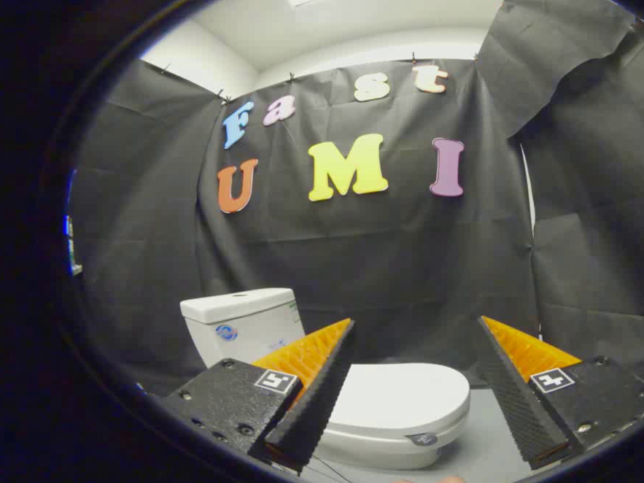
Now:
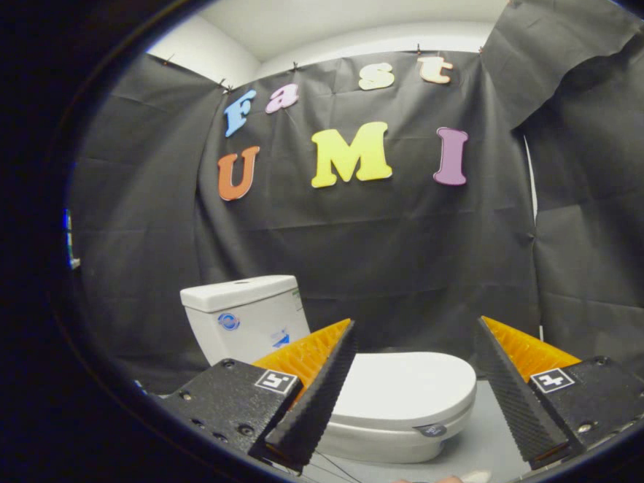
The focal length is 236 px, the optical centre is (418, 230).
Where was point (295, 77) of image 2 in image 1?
[292, 88]
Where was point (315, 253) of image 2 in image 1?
[314, 265]
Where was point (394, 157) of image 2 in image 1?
[390, 170]
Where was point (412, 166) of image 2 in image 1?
[408, 178]
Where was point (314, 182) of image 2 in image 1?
[312, 195]
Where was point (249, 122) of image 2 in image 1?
[247, 134]
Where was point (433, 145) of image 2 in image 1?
[429, 156]
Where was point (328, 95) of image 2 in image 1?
[324, 107]
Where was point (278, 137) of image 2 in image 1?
[276, 150]
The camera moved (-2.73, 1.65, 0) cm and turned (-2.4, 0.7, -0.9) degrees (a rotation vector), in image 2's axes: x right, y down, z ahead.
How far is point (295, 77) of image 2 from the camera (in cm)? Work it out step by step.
Same point in image 1: (292, 88)
Lens distortion: too large to triangulate
Depth by eye ≈ 105.4 cm
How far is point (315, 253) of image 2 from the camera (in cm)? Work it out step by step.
Same point in image 1: (314, 265)
Lens distortion: too large to triangulate
Depth by eye ≈ 109.0 cm
